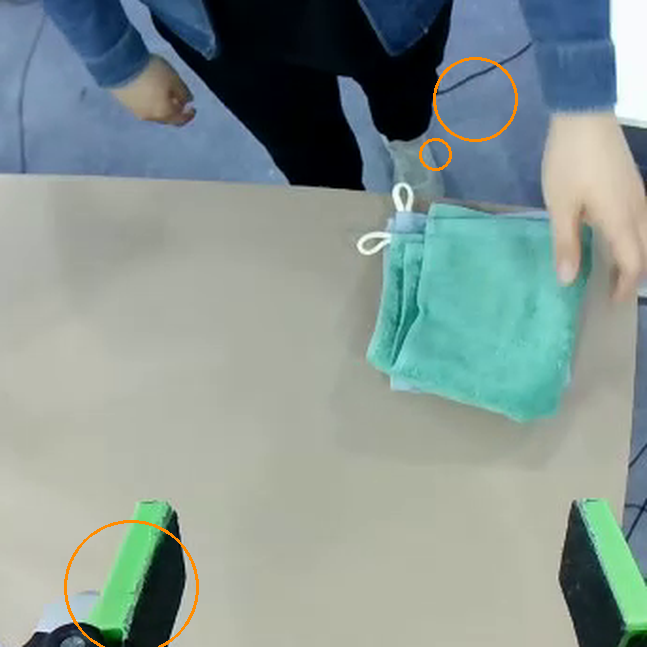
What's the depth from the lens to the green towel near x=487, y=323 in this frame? Approximately 61.9cm
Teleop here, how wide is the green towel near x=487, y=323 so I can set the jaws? Approximately 18.5cm
